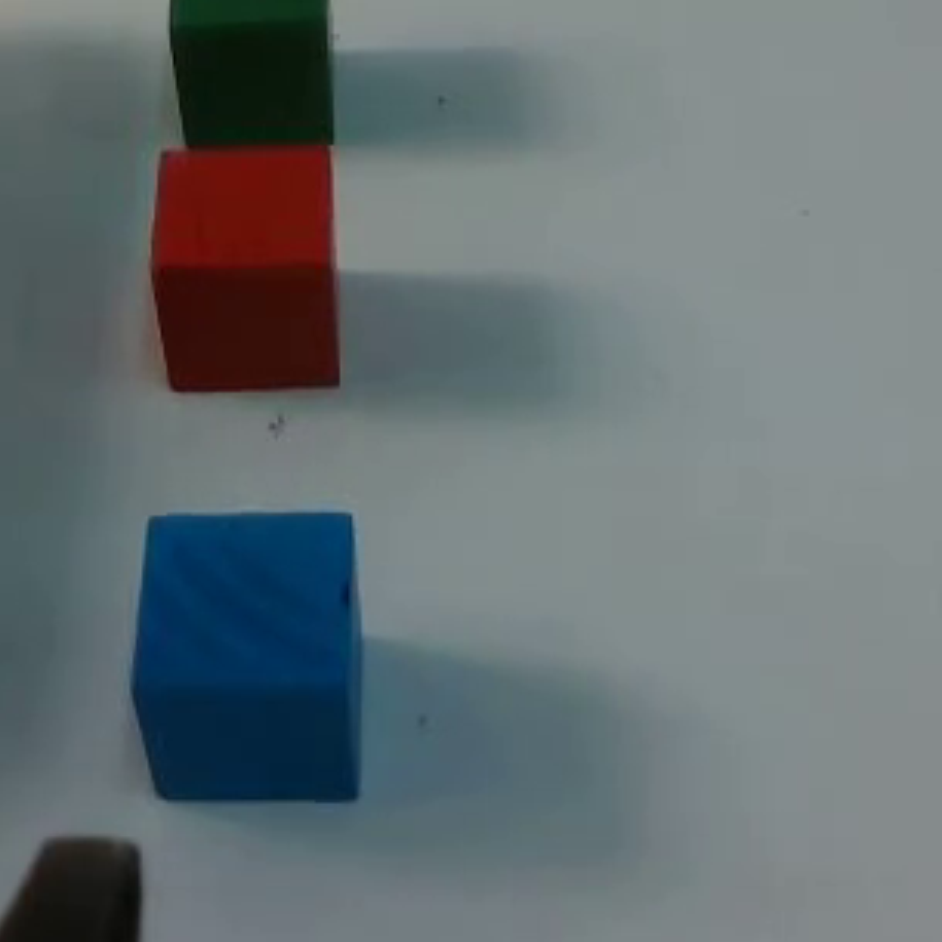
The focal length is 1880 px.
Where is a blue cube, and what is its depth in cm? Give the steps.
Location: (251, 650)
Endpoints: (245, 514), (245, 801)
Size in pixels = 801 - 514 = 287 px
Real size ≈ 7.0 cm
Distance from the camera = focal length · real size / size in pixels = 1880 · 7.0 / 287 = 45.9 cm
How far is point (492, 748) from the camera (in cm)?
45.7
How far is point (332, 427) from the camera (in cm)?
53.2
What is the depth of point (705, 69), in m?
0.622
